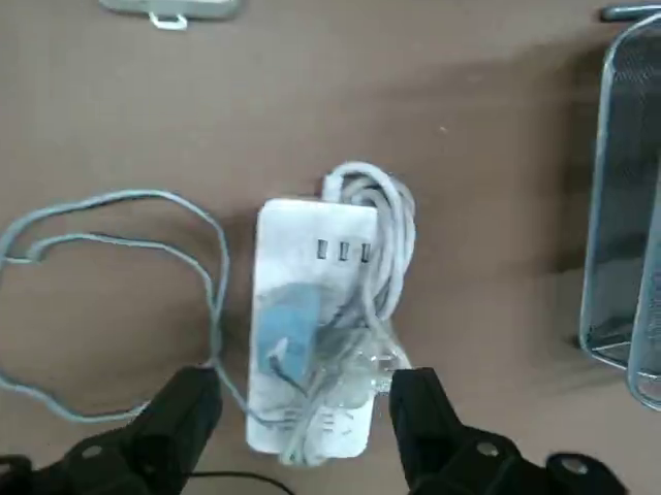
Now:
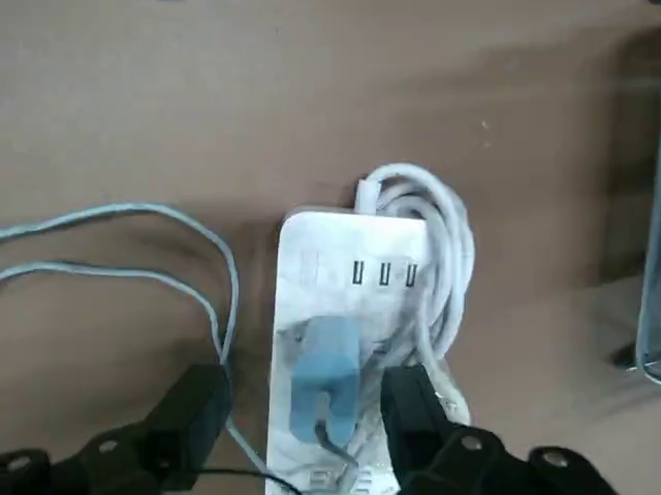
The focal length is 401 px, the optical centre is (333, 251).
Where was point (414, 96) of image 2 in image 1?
[379, 105]
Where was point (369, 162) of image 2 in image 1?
[337, 160]
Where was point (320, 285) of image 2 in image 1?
[291, 258]
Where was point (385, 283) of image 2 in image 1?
[344, 258]
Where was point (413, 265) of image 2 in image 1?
[367, 244]
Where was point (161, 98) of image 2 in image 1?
[169, 108]
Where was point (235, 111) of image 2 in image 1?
[228, 118]
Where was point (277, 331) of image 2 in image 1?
[257, 295]
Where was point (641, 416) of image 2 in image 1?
[598, 394]
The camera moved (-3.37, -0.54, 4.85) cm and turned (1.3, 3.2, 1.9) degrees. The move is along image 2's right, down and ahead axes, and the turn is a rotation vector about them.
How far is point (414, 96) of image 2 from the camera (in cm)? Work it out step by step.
Same point in image 1: (379, 105)
Lens distortion: small
Without the rotation = (379, 105) rotated by (-1.3, -3.2, -1.9) degrees = (352, 115)
Shift in x = 352 - 414 = -62 px
Pixels from centre = 352 - 333 = 19 px
Depth = (focal length * move right - pixels from centre * move ahead) / shift = (401 * (-3.37) - 19 * 4.85) / (-62) = (-1351.37 - 92.15) / (-62) = -1443.52 / (-62) = 23.3 cm
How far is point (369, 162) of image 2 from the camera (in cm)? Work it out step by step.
Same point in image 1: (337, 160)
Lens distortion: small
Without the rotation = (337, 160) rotated by (-1.3, -3.2, -1.9) degrees = (312, 170)
Shift in x = 312 - 369 = -57 px
Pixels from centre = 312 - 333 = -21 px
Depth = (focal length * move right - pixels from centre * move ahead) / shift = (401 * (-3.37) - (-21) * 4.85) / (-57) = (-1351.37 - (-101.85)) / (-57) = -1249.52 / (-57) = 21.9 cm
